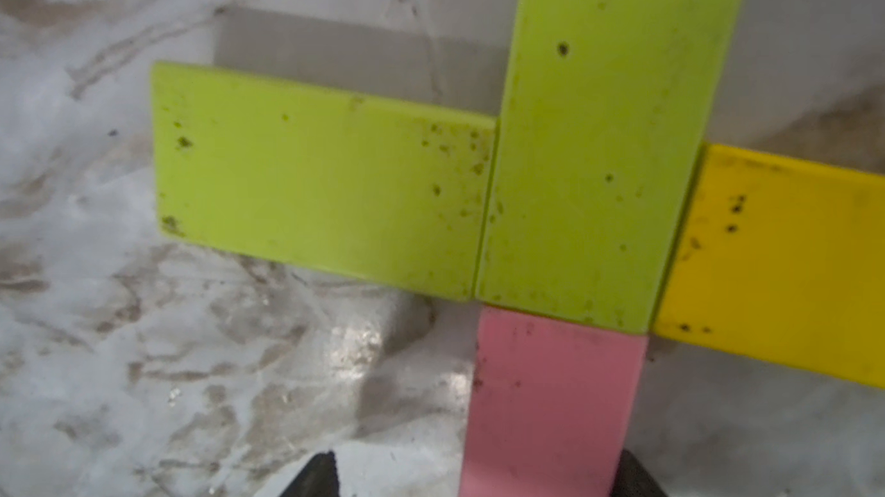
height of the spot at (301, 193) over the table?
1.5 centimeters
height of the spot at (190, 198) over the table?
1.5 centimeters
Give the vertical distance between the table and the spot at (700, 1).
1.5 centimeters
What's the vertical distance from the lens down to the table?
8.2 centimeters
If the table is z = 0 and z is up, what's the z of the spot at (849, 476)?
0.0 centimeters
